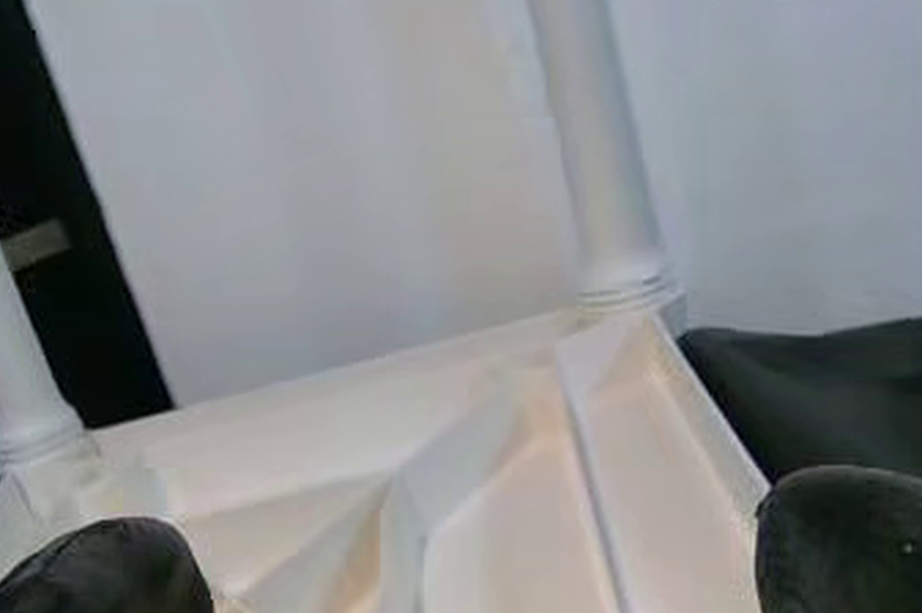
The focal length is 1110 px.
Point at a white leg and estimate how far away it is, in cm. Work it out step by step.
Location: (625, 272)
Opposite edges: (539, 41), (612, 27)
Span in pixels = √((612 − 539)² + (41 − 27)²) = 74 px
Real span ≈ 3.4 cm
Depth = focal length × real span ÷ span in pixels = 1110 × 3.4 ÷ 74 = 51.0 cm
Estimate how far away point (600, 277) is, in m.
0.555
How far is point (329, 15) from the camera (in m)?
0.590
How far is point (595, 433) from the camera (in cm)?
46.8
